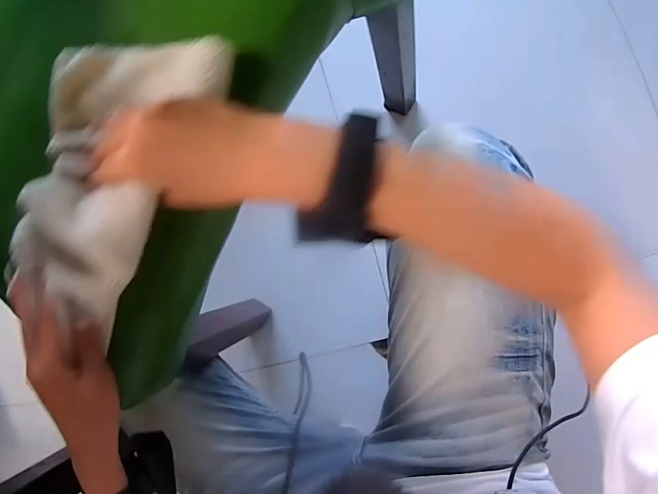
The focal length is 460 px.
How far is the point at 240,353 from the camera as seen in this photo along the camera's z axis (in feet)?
2.499

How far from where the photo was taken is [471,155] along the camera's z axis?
406 millimetres

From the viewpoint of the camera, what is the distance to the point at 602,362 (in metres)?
0.229

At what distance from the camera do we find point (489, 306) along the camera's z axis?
0.389m

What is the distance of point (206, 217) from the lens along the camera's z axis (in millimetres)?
335

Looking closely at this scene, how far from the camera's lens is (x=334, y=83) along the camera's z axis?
0.740m

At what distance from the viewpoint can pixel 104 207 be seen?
26.2 centimetres

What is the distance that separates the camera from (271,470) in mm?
455

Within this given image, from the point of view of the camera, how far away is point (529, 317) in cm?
39.1
